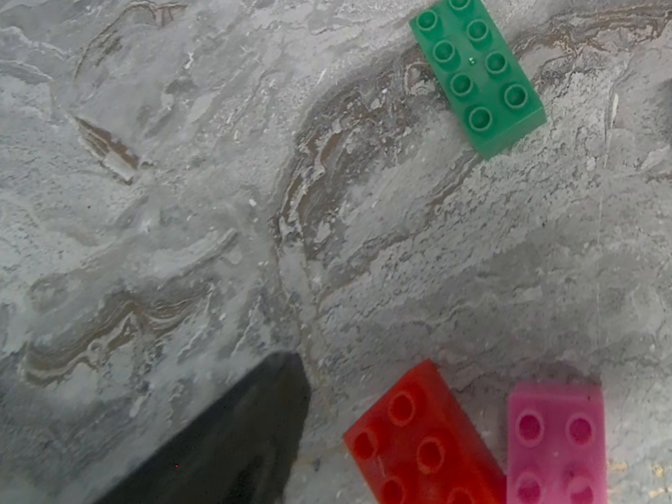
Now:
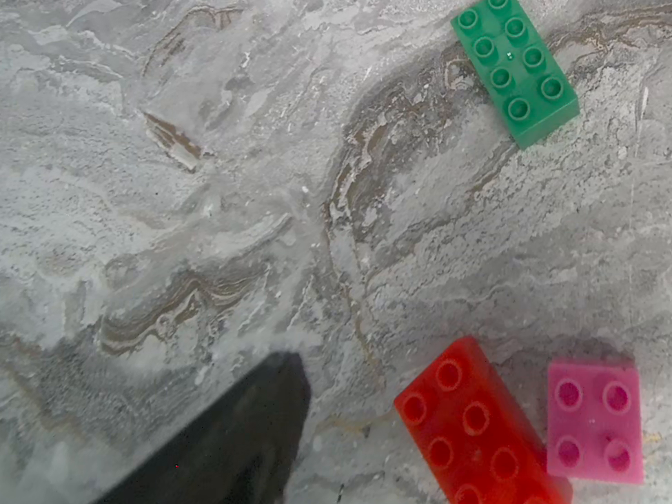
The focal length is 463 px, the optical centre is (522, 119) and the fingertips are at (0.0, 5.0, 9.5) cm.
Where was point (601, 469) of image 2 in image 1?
out of view
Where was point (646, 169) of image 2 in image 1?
[616, 181]
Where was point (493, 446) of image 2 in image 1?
[448, 485]
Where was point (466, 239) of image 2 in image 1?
[426, 256]
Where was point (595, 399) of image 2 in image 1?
[557, 432]
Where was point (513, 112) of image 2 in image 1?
[475, 122]
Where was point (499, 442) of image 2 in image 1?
[454, 481]
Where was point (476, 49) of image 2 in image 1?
[436, 53]
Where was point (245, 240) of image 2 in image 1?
[186, 258]
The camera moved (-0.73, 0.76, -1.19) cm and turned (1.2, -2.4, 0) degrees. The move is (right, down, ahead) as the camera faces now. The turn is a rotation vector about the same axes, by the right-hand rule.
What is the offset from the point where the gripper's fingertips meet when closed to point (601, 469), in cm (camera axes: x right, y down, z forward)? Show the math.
In image 1: out of view, so can't triangulate
Estimated depth ~ 15.3 cm
Right of the camera ~ 2.6 cm
Down from the camera ~ 10.9 cm
From the fingertips = (right, down, depth) - fingertips = (2.6, 10.9, 15.3) - (0.0, 5.0, 9.5) = (2.6, 5.9, 5.8) cm
Would closing now pinch that exact spot? no
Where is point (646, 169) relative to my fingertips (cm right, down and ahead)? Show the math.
In image 1: (616, 181)
Lens distortion: small
Corrected for the turn = (616, 181) rotated by (-1.2, 2.4, 0) degrees = (637, 192)
Parallax in y = 192 - 169 = 23 px
Pixels from centre = 192 - 119 = 73 px
Depth = (focal length * move down - pixels from centre * move ahead) / parallax = (463 * 0.76 - 73 * (-1.19)) / 23 = (351.88 - (-86.87)) / 23 = 438.75 / 23 = 19.1 cm
Right of the camera ~ 5.2 cm
Down from the camera ~ 1.9 cm
From the fingertips = (right, down, depth) - fingertips = (5.2, 1.9, 19.1) - (0.0, 5.0, 9.5) = (5.2, -3.1, 9.6) cm
Would closing now pinch that exact spot? no
